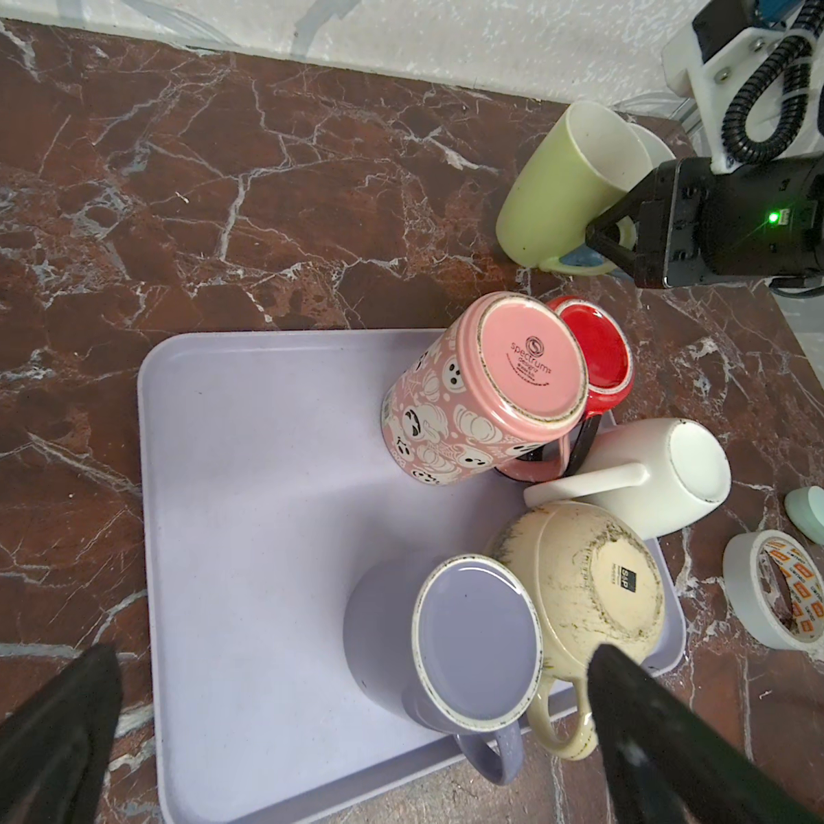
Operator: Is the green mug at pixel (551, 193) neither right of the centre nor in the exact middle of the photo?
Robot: no
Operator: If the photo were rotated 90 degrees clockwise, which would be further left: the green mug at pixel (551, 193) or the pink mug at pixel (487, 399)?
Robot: the pink mug
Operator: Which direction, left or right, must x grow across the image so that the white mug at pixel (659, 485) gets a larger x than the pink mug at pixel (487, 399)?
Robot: right
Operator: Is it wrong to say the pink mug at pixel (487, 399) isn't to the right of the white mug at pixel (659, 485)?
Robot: no
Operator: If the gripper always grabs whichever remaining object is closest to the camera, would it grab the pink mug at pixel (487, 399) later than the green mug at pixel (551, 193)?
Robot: no
